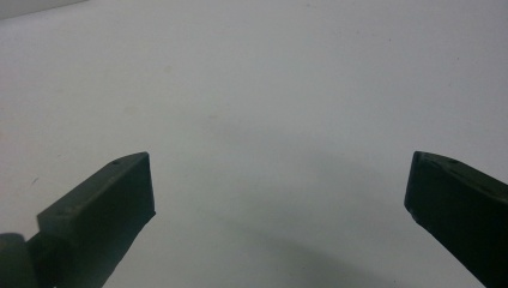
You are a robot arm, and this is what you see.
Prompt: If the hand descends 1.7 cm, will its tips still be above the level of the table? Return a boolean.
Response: True.

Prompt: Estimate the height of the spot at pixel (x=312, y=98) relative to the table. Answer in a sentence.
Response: It's 0.0 cm up.

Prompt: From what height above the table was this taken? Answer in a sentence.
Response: It's 14.1 cm up.

